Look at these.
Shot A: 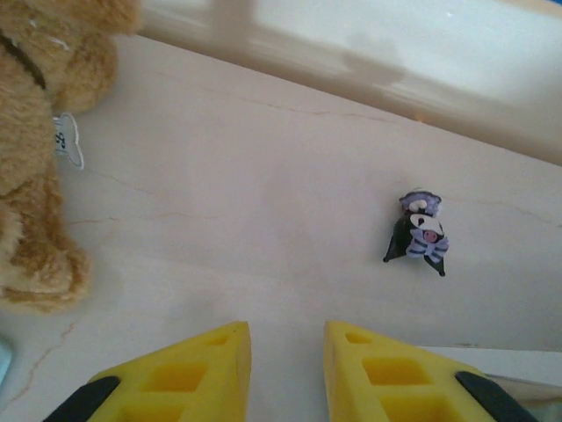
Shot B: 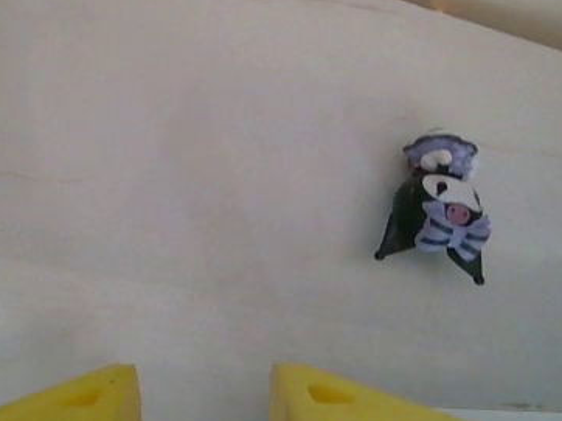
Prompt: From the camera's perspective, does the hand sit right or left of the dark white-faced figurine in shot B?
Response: left

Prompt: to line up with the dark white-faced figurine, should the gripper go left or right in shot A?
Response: right

